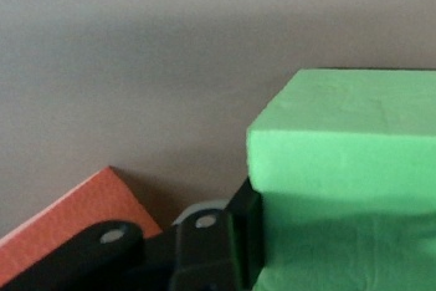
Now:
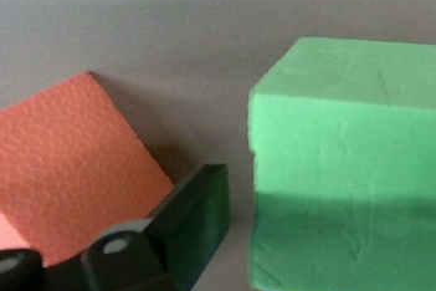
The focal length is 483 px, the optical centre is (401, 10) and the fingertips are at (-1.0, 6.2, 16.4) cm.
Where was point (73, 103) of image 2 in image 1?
[98, 203]
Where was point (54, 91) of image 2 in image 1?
[78, 193]
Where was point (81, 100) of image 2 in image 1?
[104, 198]
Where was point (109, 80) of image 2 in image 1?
[129, 173]
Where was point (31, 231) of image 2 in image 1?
out of view
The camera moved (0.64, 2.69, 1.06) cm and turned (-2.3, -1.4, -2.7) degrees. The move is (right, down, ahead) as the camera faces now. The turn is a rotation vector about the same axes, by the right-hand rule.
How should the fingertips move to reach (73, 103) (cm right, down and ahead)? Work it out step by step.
In image 1: (98, 203)
Lens distortion: small
With the camera's turn undone = (98, 203) rotated by (2.3, 1.4, 2.7) degrees = (110, 165)
Shift in y = 165 - 103 = 62 px
Pixels from centre = 165 - 10 = 155 px
Depth = (focal length * move down - pixels from centre * move ahead) / shift = (483 * 2.69 - 155 * 1.06) / 62 = (1299.27 - 164.3) / 62 = 1134.97 / 62 = 18.3 cm
Right of the camera = (x - centre x) * depth / focal length = (73 - 401) * 18.3 / 483 = -12.4 cm
Down from the camera = (y - centre y) * depth / focal length = (103 - 10) * 18.3 / 483 = 3.5 cm
From the fingertips = (right, down, depth) - fingertips = (-12.4, 3.5, 18.3) - (-1.0, 6.2, 16.4) = (-11.4, -2.7, 1.9) cm
Would closing now pinch that exact spot? no
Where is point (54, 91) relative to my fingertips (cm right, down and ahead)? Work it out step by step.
In image 1: (78, 193)
Lens distortion: small
With the camera's turn undone = (78, 193) rotated by (2.3, 1.4, 2.7) degrees = (91, 154)
Shift in y = 154 - 91 = 63 px
Pixels from centre = 154 - 10 = 144 px
Depth = (focal length * move down - pixels from centre * move ahead) / shift = (483 * 2.69 - 144 * 1.06) / 63 = (1299.27 - 152.64) / 63 = 1146.63 / 63 = 18.2 cm
Right of the camera ~ -13.2 cm
Down from the camera ~ 3.1 cm
From the fingertips = (right, down, depth) - fingertips = (-13.2, 3.1, 18.2) - (-1.0, 6.2, 16.4) = (-12.2, -3.1, 1.8) cm
Would closing now pinch that exact spot? no
